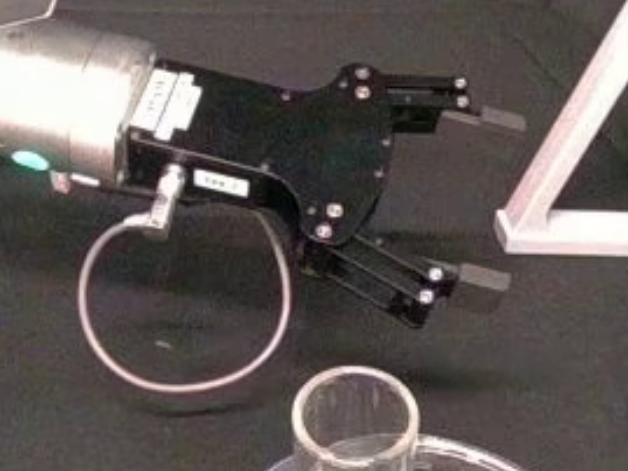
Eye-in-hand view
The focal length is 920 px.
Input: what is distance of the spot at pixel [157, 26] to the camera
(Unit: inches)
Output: 27.4 inches
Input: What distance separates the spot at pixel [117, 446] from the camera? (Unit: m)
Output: 0.365 meters
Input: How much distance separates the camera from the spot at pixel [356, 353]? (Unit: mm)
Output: 428 millimeters
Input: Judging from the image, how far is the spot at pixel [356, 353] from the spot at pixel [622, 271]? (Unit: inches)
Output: 6.7 inches
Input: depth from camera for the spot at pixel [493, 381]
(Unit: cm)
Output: 42.5 centimeters
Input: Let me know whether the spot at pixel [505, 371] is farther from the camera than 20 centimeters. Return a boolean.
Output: True
